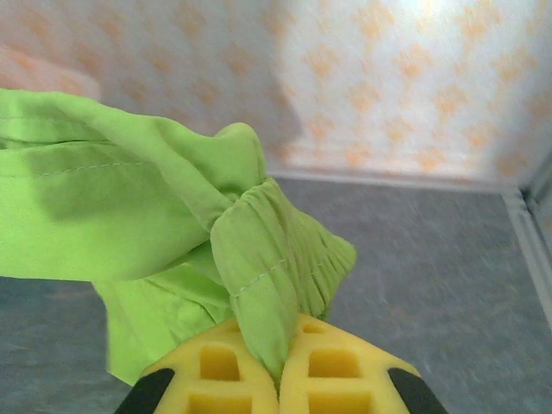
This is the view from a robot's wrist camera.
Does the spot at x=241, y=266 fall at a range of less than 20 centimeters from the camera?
yes
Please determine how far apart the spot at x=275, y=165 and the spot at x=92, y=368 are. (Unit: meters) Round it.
Close to 0.47 meters.
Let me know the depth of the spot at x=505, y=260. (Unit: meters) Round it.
Looks like 0.53 meters.
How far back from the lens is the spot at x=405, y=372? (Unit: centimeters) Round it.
6 centimeters, roughly.
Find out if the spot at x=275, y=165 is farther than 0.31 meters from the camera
yes
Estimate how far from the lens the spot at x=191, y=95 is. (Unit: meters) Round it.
The camera is 0.63 meters from the spot at x=191, y=95.
